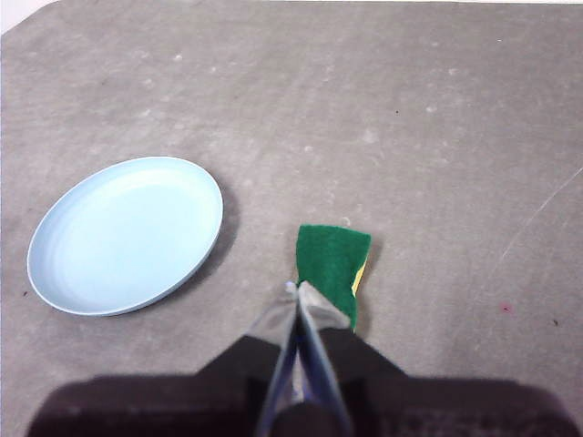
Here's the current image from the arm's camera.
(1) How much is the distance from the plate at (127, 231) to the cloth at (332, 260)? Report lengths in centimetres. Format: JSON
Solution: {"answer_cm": 23.4}
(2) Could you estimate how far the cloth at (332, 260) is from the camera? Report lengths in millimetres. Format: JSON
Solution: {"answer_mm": 354}
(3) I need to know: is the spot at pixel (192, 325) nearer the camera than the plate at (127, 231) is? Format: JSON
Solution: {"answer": true}
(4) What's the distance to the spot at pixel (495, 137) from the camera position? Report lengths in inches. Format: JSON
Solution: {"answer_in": 18.4}
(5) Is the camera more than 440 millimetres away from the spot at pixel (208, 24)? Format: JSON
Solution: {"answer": true}
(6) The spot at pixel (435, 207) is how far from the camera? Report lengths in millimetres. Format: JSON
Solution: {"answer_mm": 418}
